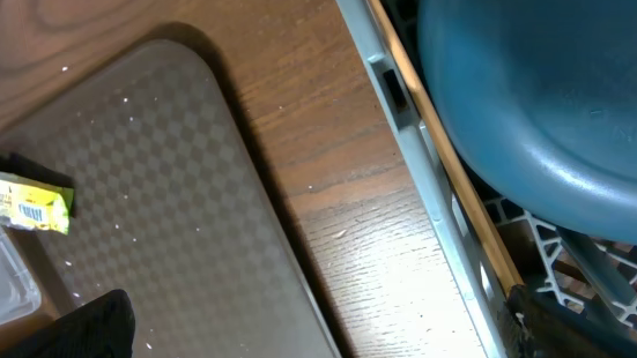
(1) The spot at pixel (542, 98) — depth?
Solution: 13.9 cm
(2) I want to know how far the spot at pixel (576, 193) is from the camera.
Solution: 14.7 cm
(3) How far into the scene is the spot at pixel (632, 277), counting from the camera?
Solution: 21.6 cm
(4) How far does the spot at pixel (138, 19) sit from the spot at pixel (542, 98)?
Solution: 28.3 cm
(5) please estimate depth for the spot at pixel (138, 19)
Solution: 28.7 cm
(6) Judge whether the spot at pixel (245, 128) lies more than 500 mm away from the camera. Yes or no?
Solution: no
